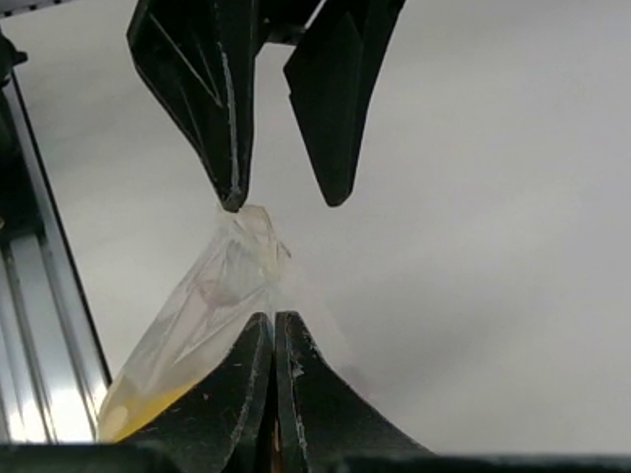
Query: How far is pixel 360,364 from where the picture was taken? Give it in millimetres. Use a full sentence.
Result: The distance between the lens and pixel 360,364 is 468 mm.
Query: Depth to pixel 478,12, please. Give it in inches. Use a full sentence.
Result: Pixel 478,12 has a depth from the camera of 28.9 in.
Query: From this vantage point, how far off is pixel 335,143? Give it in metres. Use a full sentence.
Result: Pixel 335,143 sits 0.264 m from the camera.
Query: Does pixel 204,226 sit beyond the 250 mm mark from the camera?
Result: Yep.
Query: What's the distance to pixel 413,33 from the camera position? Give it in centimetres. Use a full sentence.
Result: Measured from the camera, pixel 413,33 is 70.9 cm away.
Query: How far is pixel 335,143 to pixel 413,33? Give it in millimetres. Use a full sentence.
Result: A straight line from pixel 335,143 to pixel 413,33 would be 493 mm long.
